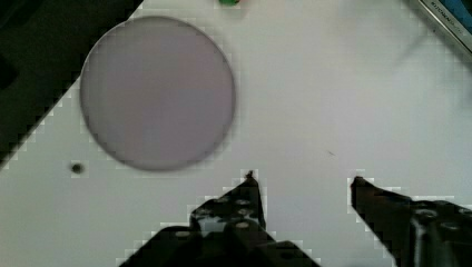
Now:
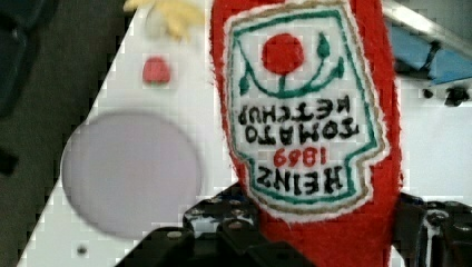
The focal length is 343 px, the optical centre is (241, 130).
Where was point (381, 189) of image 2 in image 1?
moved
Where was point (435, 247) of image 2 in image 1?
on the gripper
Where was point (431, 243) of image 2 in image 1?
on the gripper
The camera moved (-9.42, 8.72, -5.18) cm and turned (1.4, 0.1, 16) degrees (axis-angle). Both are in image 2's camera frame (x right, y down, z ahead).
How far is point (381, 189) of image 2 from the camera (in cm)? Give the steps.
Same point in image 1: it moved, so can't triangulate
Depth ≈ 12.2 cm
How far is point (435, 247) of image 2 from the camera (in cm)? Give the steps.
Same point in image 1: it moves with the camera, so can't triangulate
Depth ≈ 11.5 cm
